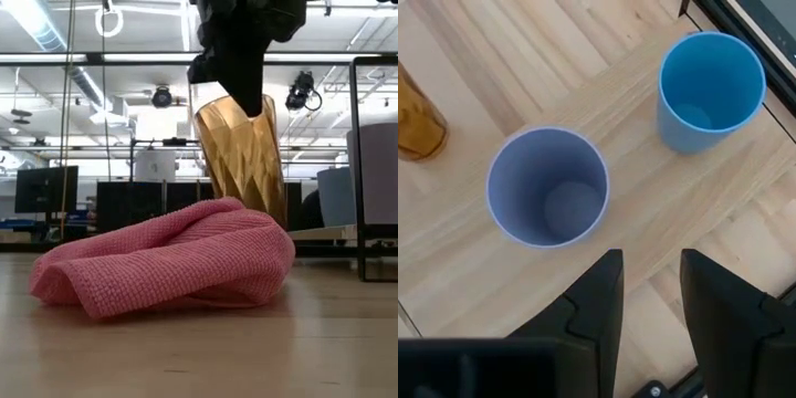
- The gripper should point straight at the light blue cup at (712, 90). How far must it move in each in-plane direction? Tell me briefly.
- Roughly 7.0 cm to the right and 3.7 cm up.
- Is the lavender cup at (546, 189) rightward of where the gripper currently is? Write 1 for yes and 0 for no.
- 0
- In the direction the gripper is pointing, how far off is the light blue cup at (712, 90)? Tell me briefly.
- Around 24.6 cm forward.
